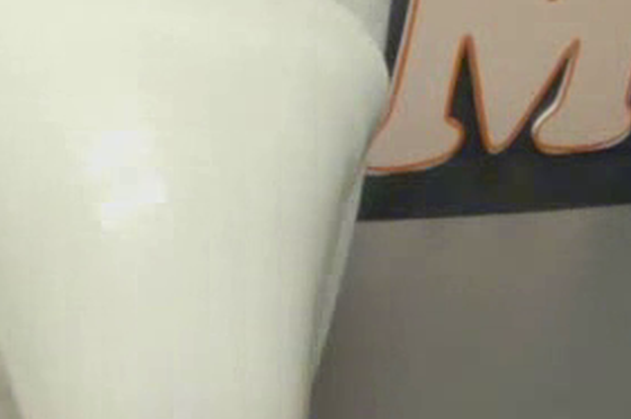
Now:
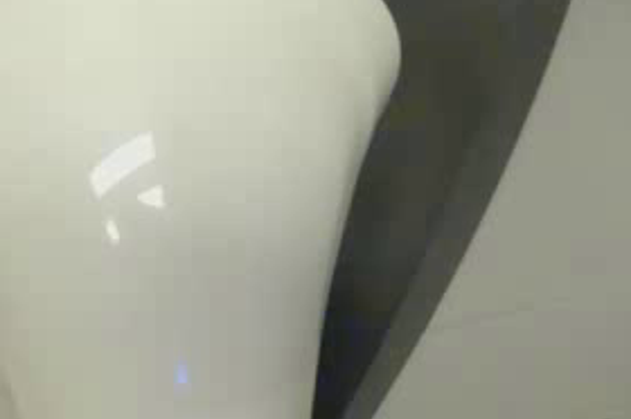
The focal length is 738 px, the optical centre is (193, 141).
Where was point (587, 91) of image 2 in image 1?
out of view
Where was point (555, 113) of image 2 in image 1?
out of view
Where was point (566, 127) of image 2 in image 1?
out of view
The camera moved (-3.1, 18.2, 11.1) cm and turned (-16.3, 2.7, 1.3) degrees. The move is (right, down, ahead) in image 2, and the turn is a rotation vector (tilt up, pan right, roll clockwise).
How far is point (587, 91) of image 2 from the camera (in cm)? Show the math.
In image 1: out of view, so can't triangulate
Depth: about 16.8 cm
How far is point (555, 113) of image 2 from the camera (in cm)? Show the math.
In image 1: out of view, so can't triangulate
Depth: about 17.1 cm
